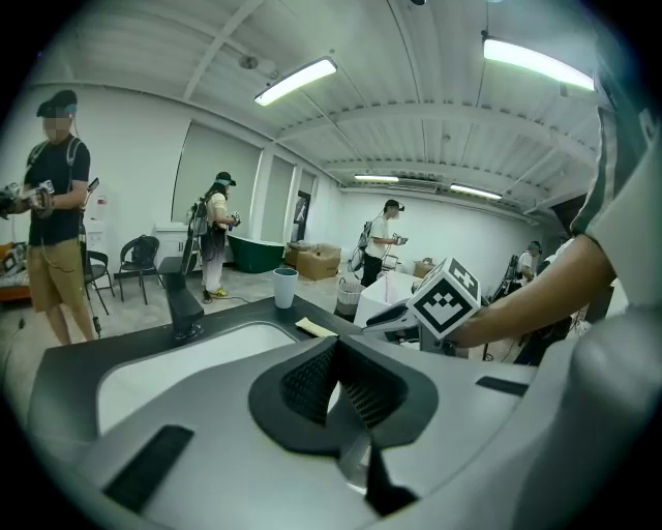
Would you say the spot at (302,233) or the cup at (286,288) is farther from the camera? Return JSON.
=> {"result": "spot at (302,233)"}
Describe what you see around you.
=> You are in a bright white room with a ribbed ceiling and long strip lights. Several people in caps or headgear are standing around, some wearing backpacks and holding devices. Nearby there is a dark-edged surface with a cup, and further back there are black chairs, a green tub and cardboard boxes.
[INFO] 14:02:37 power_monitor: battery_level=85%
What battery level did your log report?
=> 85%
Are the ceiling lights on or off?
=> They are on.
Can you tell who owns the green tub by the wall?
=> No, the photo doesn't show who owns it.
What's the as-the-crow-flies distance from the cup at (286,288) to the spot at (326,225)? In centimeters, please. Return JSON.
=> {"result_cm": 481}
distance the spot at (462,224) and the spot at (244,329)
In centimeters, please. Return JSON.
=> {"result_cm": 529}
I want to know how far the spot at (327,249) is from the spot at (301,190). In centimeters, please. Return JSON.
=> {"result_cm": 212}
